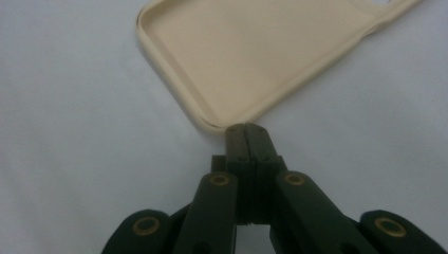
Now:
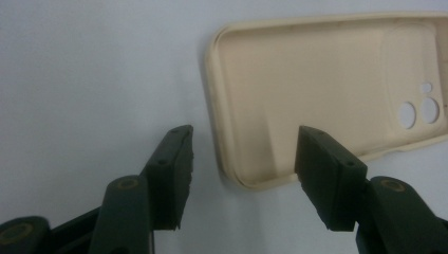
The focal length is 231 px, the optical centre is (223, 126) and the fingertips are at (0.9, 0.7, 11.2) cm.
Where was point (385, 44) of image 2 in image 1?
out of view
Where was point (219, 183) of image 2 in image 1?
[200, 140]
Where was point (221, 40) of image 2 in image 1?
[144, 22]
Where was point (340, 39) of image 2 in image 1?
out of view
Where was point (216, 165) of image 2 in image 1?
[190, 126]
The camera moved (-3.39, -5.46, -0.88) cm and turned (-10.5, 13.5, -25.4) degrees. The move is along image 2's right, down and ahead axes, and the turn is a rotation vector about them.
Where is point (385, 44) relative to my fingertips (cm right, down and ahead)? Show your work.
In image 1: out of view, so can't triangulate
Depth ≈ 14.8 cm
Right of the camera = (x - centre x) · depth / focal length = (385 - 223) · 14.8 / 231 = 10.4 cm
Down from the camera = (y - centre y) · depth / focal length = (44 - 126) · 14.8 / 231 = -5.3 cm
Offset = (right, down, depth) - fingertips = (10.4, -5.3, 14.8) - (0.9, 0.7, 11.2) = (9.5, -6.0, 3.6) cm
Between the fingers? no
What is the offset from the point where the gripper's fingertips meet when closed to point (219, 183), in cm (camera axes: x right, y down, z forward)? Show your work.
In image 1: (200, 140)
Lens distortion: small
Without the rotation = (200, 140) rotated by (10.5, -13.5, 25.4) degrees = (149, 74)
Shift in y = 74 - 183 = -109 px
Pixels from centre = 74 - 126 = -52 px
Depth = (focal length · move down - pixels from centre · move ahead) / shift = (231 · (-5.46) - (-52) · (-0.88)) / (-109) = (-1261.26 - 45.76) / (-109) = -1307.02 / (-109) = 12.0 cm
Right of the camera = (x - centre x) · depth / focal length = (219 - 223) · 12.0 / 231 = -0.2 cm
Down from the camera = (y - centre y) · depth / focal length = (183 - 126) · 12.0 / 231 = 3.0 cm
Offset = (right, down, depth) - fingertips = (-0.2, 3.0, 12.0) - (0.9, 0.7, 11.2) = (-1.1, 2.3, 0.8) cm
Between the fingers? no
